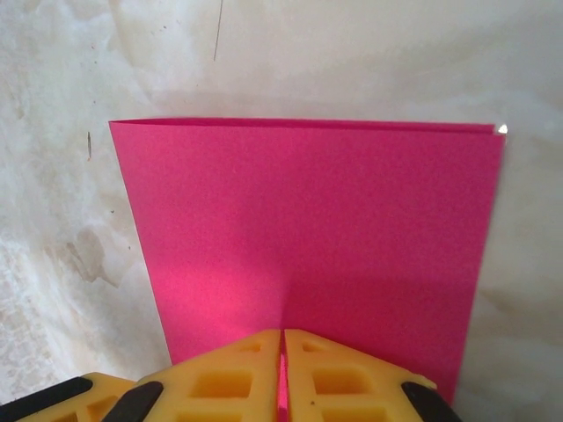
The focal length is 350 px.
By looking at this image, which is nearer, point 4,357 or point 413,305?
point 413,305

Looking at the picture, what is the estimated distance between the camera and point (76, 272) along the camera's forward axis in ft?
0.571

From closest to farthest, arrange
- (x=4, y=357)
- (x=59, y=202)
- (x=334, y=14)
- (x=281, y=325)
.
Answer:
(x=334, y=14) → (x=281, y=325) → (x=59, y=202) → (x=4, y=357)

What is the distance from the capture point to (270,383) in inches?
2.48

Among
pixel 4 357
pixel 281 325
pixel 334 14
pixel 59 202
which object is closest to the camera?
pixel 334 14

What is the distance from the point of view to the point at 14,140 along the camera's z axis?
0.577 ft

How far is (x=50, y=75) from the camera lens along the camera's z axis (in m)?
0.133

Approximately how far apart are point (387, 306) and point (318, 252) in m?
0.018

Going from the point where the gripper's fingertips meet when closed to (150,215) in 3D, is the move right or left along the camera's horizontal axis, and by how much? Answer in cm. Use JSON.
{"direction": "left", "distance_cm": 4.3}

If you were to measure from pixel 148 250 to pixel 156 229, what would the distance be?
0.43 inches

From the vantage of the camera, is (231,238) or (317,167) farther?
(231,238)

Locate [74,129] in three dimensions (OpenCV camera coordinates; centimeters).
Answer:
(-8.1, -3.3, 13.4)

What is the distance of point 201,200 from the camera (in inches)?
3.66

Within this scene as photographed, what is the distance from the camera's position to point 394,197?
0.063m

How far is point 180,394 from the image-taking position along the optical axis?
6.0 cm

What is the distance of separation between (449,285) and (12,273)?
301 mm

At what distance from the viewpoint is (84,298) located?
6.94 inches

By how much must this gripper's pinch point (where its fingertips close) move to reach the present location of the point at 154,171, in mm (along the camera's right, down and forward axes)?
(-38, -48, 9)

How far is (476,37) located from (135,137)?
89 millimetres

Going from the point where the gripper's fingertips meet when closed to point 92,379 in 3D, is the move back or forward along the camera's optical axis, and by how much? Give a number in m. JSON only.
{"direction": "forward", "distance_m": 0.038}

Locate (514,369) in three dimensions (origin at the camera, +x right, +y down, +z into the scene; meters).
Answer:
(0.041, 0.027, 0.060)

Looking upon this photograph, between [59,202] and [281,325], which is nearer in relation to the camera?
[281,325]

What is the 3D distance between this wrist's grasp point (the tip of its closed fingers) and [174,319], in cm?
4.8

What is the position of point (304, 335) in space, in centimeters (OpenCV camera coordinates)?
(0.6, 2.9, 8.4)

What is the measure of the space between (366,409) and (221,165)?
2.36 inches

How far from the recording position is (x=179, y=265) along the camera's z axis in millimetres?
109

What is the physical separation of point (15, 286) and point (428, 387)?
30.2cm
